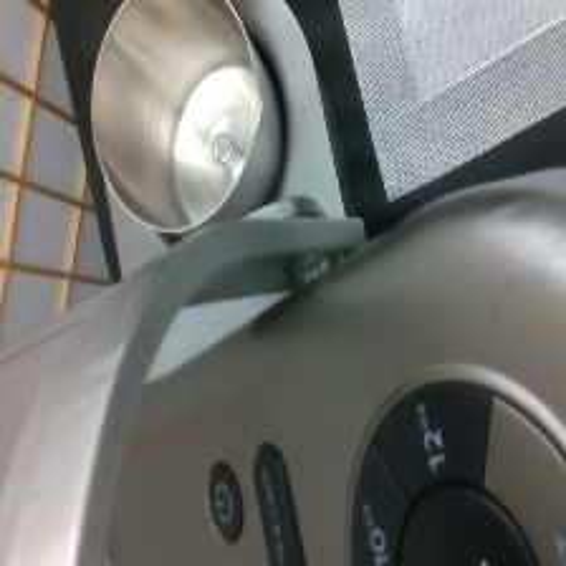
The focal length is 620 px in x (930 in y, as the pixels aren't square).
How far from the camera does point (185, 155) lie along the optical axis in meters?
0.41

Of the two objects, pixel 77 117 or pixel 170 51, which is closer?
pixel 170 51

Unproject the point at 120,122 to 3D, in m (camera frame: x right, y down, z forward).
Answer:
(-0.098, -0.061, 0.356)

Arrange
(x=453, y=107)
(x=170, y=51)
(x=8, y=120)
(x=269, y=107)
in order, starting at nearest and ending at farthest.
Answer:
(x=269, y=107) < (x=170, y=51) < (x=453, y=107) < (x=8, y=120)

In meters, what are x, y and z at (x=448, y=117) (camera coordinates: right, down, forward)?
(0.120, -0.085, 0.478)

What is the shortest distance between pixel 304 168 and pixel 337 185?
0.068 feet

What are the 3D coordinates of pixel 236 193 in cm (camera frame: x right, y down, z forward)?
(-2.9, -3.2, 32.5)

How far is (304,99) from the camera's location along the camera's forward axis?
365 millimetres

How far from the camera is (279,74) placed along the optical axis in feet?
1.21

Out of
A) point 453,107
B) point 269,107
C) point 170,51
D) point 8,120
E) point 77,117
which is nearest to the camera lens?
point 269,107

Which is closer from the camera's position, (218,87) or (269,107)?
(269,107)

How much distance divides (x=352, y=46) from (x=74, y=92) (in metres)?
0.25

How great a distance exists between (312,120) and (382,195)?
135 millimetres

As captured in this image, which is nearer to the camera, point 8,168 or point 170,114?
point 170,114

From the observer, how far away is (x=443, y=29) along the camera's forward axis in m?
0.48

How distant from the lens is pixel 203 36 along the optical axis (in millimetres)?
375

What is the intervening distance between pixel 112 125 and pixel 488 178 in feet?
0.91

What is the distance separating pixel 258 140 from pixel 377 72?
0.641ft

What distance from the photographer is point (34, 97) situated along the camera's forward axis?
745mm

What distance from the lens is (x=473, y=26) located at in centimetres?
47.8

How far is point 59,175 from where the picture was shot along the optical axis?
2.658 ft

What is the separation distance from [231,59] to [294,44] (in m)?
0.04

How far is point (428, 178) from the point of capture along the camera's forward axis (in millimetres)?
478
